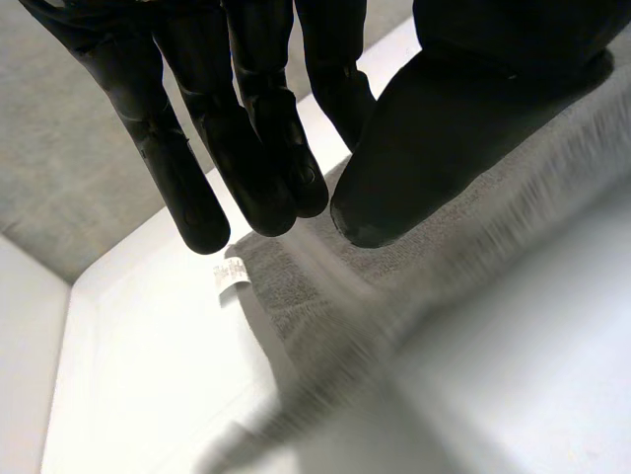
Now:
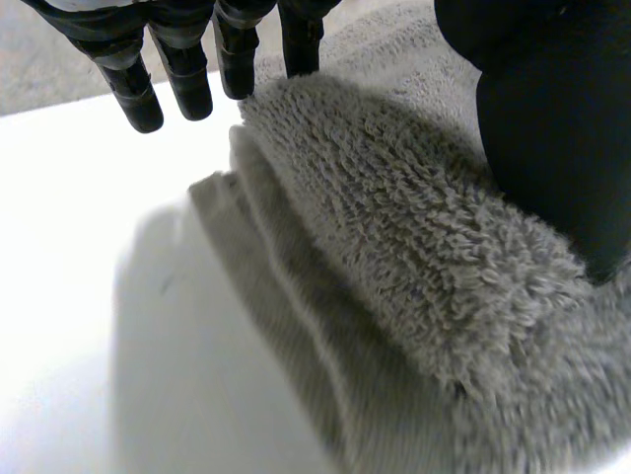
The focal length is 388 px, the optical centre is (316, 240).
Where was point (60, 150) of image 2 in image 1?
[231, 209]
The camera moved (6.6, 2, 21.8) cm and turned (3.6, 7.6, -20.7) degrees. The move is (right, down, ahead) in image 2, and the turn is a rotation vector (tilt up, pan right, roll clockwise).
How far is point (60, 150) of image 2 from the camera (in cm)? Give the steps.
Same point in image 1: (231, 209)
Lens distortion: small
Without the rotation = (231, 209) rotated by (-3.6, -7.6, 20.7) degrees = (190, 194)
Shift in x = 190 − 60 = 130 px
Pixels from centre = 190 − 316 = -126 px
Depth = (focal length × move right − pixels from centre × move ahead) / shift = (388 × 6.6 − (-126) × 21.8) / 130 = (2560.8 − (-2746.8)) / 130 = 5307.6 / 130 = 40.8 cm
